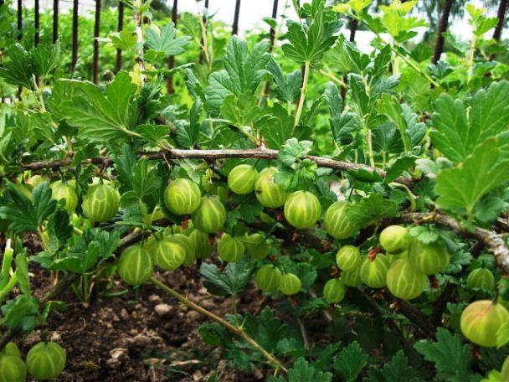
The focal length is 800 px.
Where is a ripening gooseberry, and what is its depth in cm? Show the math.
Pixel: (429, 257)
Edge pixels: (408, 250), (448, 264)
Size in the image = sqrt((448 - 408)^2 + (264 - 250)^2) = 42 px
Physical size ≈ 1.9 cm
Distance from the camera = focal length * physical size / size in the image = 800 * 1.9 / 42 = 36.2 cm
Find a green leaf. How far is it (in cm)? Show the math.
Pixel: (102, 109)
Edge pixels: (62, 111), (136, 107)
Size in the image = sqrt((136 - 62)^2 + (111 - 107)^2) = 74 px
Physical size ≈ 3.7 cm
Distance from the camera = focal length * physical size / size in the image = 800 * 3.7 / 74 = 40.0 cm
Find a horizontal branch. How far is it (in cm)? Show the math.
Pixel: (219, 154)
Edge pixels: (25, 164), (410, 181)
Size in the image = sqrt((410 - 25)^2 + (181 - 164)^2) = 385 px
Physical size ≈ 20.6 cm
Distance from the camera = focal length * physical size / size in the image = 800 * 20.6 / 385 = 42.8 cm
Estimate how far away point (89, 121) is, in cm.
40.8
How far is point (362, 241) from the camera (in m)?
0.450
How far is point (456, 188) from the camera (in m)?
0.339
